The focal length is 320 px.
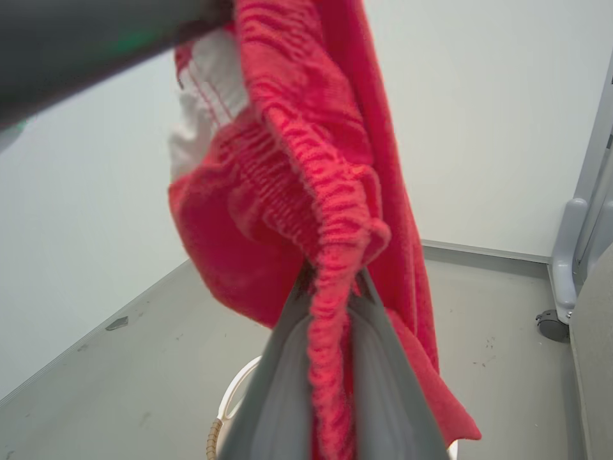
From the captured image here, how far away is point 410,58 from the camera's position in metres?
0.656

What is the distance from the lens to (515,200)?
2.268 ft

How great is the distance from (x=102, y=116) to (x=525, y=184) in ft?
3.063

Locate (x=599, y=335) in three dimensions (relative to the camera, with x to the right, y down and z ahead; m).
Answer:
(0.389, 0.140, 0.385)

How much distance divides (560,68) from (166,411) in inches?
39.39

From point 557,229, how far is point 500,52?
405 mm

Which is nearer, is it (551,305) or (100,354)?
(551,305)

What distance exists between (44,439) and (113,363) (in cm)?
17.9

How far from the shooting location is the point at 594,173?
1.945ft

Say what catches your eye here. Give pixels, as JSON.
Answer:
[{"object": "red garment", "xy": [310, 160]}]

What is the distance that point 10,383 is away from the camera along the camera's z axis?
0.613 metres

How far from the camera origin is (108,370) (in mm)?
729

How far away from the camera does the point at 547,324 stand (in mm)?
607

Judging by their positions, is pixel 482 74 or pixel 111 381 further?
pixel 111 381

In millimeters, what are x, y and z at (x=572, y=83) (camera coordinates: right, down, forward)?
(497, -275, 545)

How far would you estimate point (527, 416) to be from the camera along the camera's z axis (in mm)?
496

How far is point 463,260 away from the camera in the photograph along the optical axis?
856 mm
